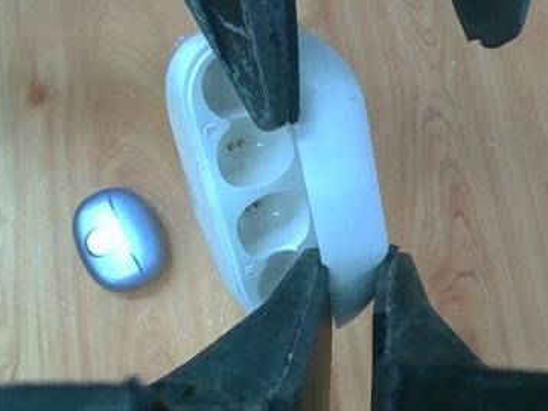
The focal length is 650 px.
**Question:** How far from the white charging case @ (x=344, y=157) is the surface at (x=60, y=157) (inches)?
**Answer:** Somewhere around 13.8in.

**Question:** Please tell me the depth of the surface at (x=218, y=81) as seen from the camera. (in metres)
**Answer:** 0.131m.

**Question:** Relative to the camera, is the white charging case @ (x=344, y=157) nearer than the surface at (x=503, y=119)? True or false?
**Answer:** True

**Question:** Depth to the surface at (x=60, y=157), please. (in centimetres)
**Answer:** It's roughly 43.9cm from the lens.

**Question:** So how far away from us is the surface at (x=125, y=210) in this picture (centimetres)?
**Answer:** Approximately 40.5cm.

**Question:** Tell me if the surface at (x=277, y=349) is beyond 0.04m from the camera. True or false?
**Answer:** True

